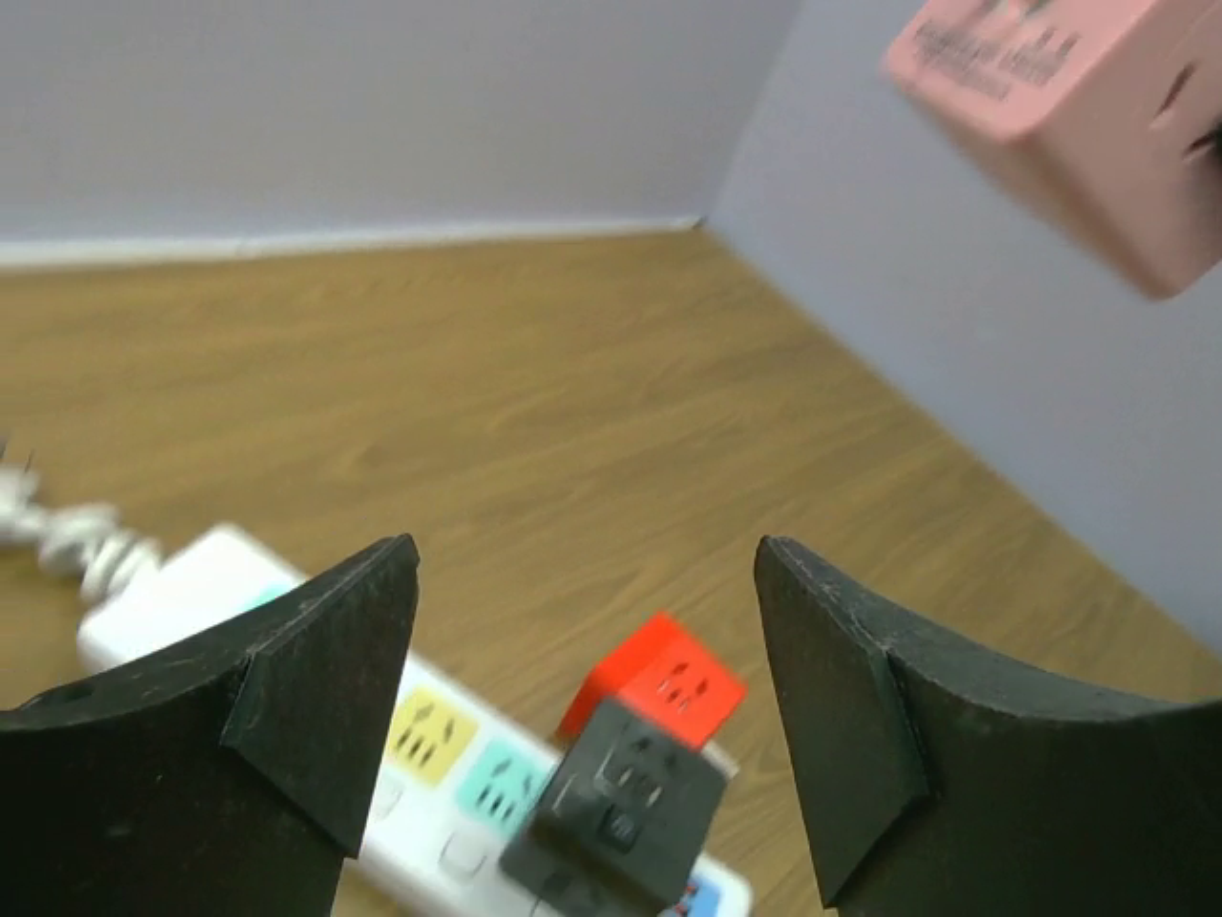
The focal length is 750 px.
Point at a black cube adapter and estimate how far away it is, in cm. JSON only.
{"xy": [608, 845], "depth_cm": 25.4}
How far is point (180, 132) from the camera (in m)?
0.508
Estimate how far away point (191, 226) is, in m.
0.556
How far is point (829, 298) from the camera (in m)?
0.838
